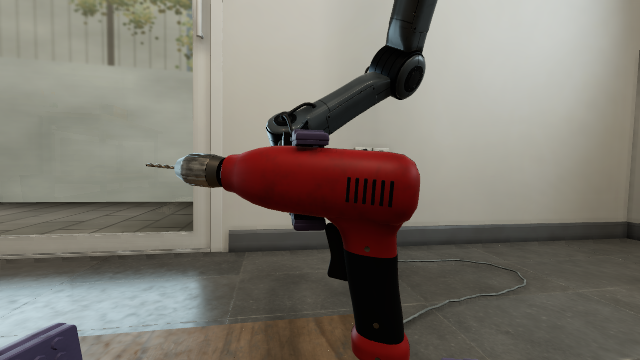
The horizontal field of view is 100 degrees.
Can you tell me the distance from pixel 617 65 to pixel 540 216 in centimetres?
99.9

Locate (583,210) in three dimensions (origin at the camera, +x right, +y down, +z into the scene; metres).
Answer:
(1.545, 0.179, 1.576)

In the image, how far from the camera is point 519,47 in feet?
4.735

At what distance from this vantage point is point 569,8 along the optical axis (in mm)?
1487

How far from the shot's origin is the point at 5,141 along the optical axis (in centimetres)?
252.3

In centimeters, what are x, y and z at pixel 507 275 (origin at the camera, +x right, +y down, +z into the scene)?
(70.8, 36.0, 101.4)

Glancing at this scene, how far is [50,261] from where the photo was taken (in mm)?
1065

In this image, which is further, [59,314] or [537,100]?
[537,100]

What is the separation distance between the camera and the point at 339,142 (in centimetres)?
129.4

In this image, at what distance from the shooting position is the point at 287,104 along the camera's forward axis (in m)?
1.241

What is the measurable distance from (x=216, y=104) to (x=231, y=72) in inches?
6.18

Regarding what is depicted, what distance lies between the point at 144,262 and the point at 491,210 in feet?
5.545

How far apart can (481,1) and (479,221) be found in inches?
45.26

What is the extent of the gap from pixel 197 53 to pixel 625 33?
2.364 metres

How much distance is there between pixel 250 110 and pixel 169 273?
73.2cm

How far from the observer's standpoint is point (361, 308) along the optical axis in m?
0.230

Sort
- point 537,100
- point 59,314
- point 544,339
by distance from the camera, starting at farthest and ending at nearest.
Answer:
1. point 537,100
2. point 59,314
3. point 544,339

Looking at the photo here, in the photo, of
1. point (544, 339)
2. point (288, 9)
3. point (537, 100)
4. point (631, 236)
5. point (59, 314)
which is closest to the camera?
point (544, 339)

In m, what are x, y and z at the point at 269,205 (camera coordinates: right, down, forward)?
(-0.045, 0.023, 0.237)

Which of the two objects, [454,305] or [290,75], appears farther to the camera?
[290,75]

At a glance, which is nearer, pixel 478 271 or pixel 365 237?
pixel 365 237

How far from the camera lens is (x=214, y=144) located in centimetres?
119.3

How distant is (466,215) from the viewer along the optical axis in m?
1.439
